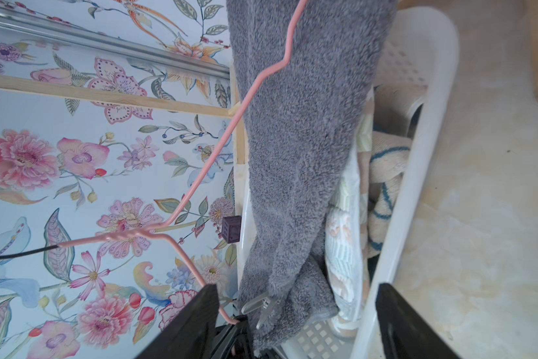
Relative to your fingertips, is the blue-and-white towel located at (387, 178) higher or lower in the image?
higher
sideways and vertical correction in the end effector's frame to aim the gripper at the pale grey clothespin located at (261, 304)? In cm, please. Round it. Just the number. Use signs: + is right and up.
[-4, -15]
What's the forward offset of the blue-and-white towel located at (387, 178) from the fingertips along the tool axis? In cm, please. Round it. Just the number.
11
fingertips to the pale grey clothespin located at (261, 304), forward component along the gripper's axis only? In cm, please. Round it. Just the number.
10
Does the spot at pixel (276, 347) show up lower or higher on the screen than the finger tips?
lower
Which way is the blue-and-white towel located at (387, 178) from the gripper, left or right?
right
